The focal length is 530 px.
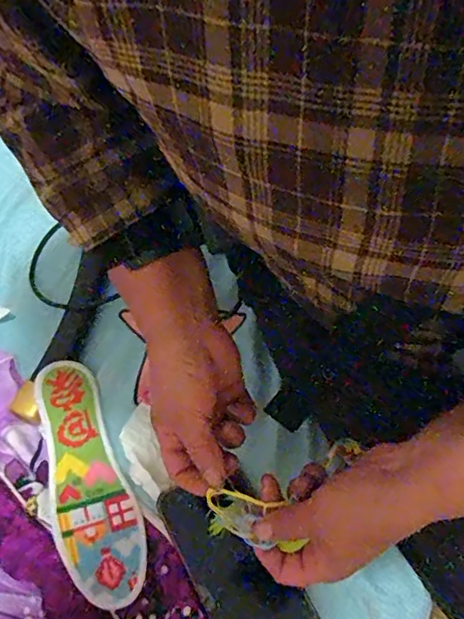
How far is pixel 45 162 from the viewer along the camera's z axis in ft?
1.079

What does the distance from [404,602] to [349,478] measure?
173mm

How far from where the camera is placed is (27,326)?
1.764 feet

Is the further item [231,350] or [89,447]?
[89,447]

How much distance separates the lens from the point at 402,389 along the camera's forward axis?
12.04 inches

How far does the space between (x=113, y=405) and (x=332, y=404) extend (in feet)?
0.787

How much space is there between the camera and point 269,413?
0.351m

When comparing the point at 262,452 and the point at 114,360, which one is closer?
the point at 262,452

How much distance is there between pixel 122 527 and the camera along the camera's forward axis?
1.457 ft

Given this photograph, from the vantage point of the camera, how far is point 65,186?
326mm

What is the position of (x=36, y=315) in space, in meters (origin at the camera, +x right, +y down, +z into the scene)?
(-0.198, 0.006, 0.544)

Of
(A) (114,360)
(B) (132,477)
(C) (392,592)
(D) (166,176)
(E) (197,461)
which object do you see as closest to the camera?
(D) (166,176)

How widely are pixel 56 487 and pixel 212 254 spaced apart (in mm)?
254

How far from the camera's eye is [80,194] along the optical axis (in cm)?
32.5

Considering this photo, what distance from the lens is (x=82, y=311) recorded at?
0.530 m

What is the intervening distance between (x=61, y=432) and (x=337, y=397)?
0.264 meters

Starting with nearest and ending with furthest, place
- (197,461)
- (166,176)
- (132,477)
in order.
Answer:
1. (166,176)
2. (197,461)
3. (132,477)

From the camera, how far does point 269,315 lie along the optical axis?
344mm

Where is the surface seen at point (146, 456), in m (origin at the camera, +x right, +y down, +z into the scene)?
(-0.077, 0.132, 0.471)

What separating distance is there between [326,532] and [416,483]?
0.067 meters

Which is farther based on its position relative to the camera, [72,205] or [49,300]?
[49,300]

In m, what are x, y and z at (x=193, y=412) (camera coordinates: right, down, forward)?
(-0.026, 0.070, 0.358)

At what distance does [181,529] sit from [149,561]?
0.116ft
